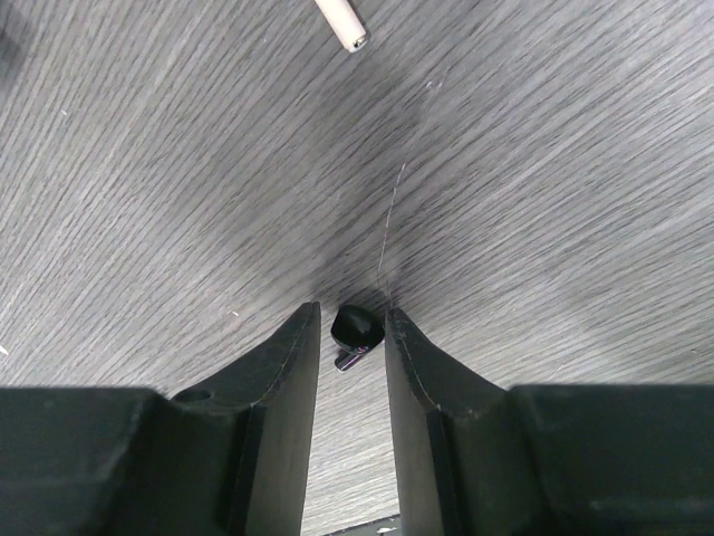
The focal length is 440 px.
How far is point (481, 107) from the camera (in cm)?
10.9
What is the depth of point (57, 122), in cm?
13.3
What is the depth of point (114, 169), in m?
0.14
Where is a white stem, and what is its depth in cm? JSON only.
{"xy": [340, 22], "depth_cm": 9.9}
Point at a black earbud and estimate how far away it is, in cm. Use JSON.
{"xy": [357, 325], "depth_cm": 14.7}
